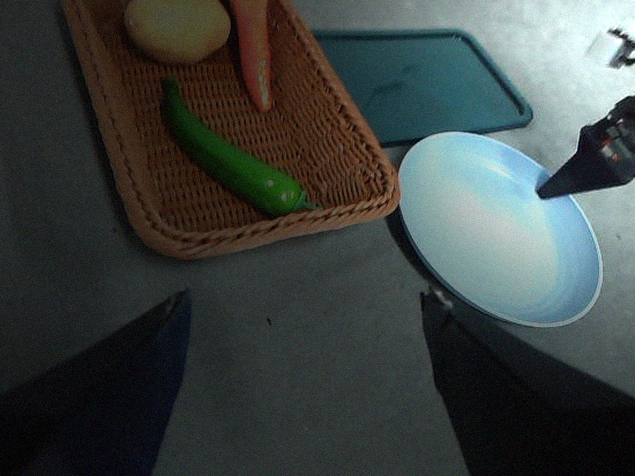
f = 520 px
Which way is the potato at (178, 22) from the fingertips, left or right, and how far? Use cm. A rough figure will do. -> left 10 centimeters
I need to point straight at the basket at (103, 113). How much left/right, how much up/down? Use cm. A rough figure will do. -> left 13 centimeters and up 1 centimeter
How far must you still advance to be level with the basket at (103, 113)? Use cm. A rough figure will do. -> 22 centimeters
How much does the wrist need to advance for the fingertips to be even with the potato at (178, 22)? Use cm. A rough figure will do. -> 32 centimeters
